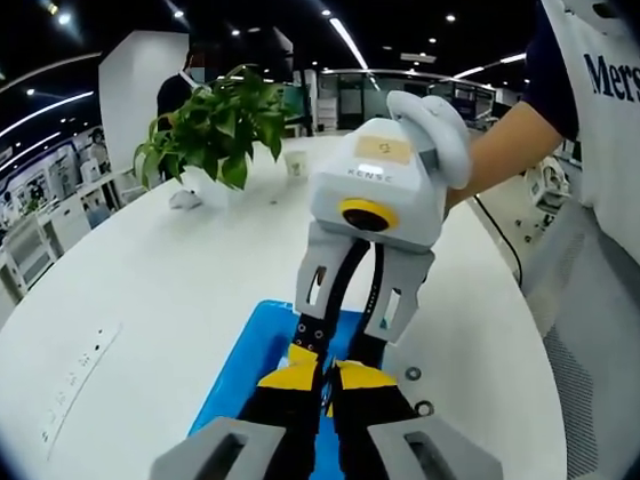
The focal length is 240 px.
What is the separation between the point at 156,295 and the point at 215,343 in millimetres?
159

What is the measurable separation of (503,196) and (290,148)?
10.410ft

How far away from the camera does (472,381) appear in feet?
0.569

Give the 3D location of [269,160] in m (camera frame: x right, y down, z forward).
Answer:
(-0.225, -0.354, 1.012)

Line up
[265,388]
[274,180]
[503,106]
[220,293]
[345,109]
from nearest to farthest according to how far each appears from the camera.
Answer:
[265,388], [220,293], [274,180], [503,106], [345,109]

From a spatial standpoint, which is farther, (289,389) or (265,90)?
(265,90)

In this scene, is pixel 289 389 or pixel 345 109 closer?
pixel 289 389

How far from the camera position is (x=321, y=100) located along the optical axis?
18.017ft

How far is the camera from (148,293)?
312 millimetres

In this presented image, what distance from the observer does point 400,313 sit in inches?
5.39

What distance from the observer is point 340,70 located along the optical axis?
499.4cm

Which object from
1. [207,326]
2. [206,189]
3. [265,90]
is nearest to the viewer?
[207,326]

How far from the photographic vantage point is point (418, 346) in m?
0.222

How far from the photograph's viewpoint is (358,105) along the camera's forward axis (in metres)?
5.389

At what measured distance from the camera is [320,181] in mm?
107

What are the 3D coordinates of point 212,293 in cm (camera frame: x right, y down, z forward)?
(-15.5, 7.4, 31.3)

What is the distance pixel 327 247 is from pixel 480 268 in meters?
0.297

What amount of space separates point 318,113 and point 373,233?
255.85 inches

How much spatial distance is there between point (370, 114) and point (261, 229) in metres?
6.031

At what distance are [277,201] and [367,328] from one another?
1.585 ft

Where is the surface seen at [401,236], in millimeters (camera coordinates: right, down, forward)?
(42, -2, 118)

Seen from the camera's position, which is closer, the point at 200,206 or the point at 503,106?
the point at 200,206

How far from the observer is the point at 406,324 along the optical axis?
0.135 meters
